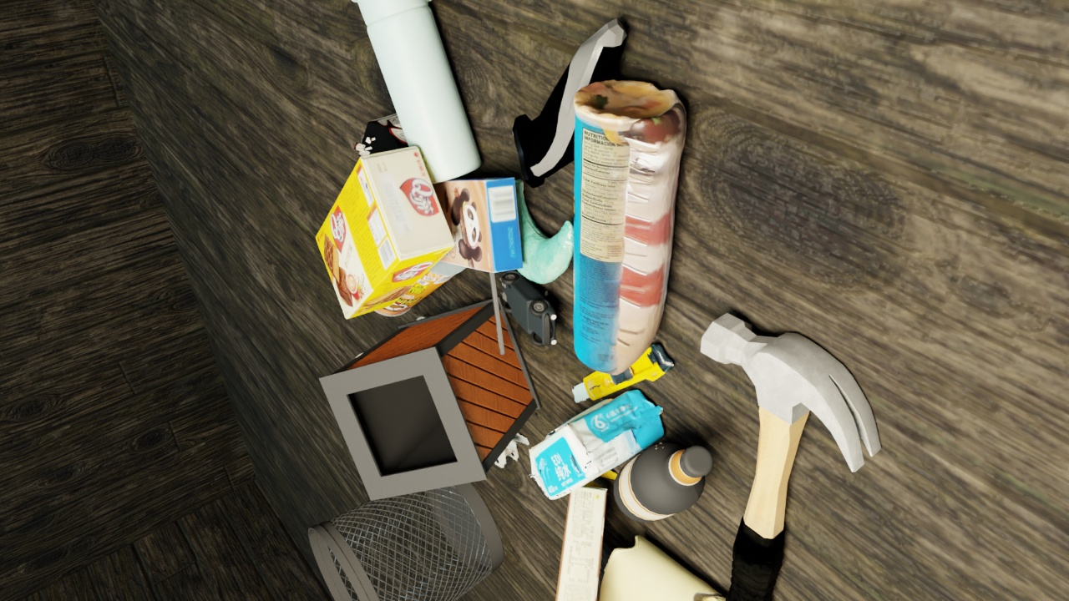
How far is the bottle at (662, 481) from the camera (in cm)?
64.9
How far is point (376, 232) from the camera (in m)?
0.787
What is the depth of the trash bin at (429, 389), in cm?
83.0
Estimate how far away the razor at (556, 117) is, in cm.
59.7
